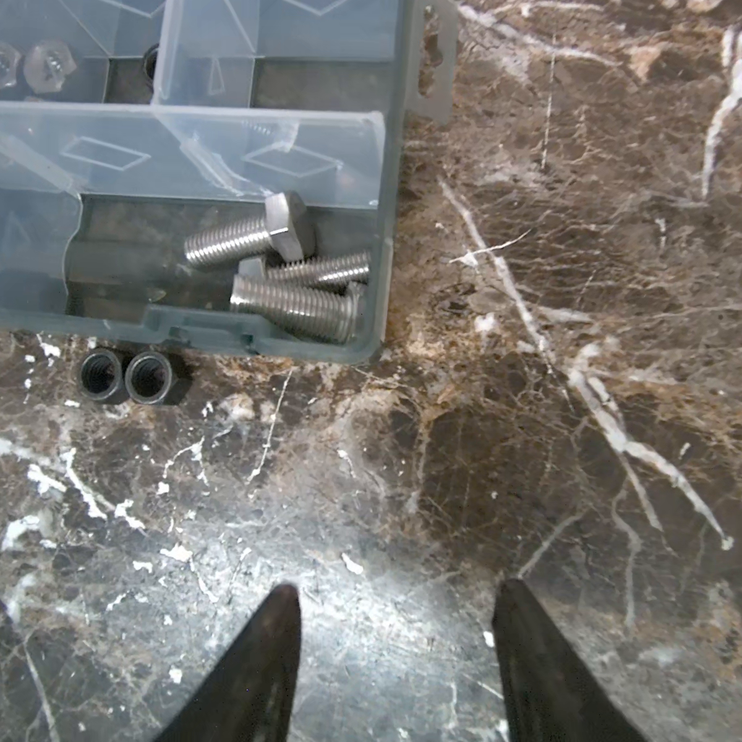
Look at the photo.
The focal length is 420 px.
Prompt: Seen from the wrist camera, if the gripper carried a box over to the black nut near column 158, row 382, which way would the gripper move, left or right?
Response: Left.

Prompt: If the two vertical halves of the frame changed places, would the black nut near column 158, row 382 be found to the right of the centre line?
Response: Yes.

